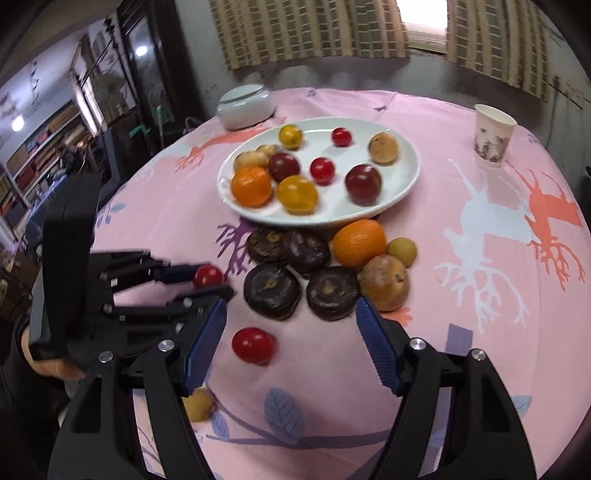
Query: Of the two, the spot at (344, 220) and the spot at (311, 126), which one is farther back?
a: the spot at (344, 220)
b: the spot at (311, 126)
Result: b
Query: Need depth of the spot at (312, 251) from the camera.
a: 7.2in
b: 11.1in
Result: a
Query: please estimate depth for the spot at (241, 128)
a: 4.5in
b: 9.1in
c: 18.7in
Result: c
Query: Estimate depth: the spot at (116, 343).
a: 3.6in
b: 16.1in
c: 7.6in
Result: a
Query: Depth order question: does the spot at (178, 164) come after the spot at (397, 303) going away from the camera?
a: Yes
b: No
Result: a
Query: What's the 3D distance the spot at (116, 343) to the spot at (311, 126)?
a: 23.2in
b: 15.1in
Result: b
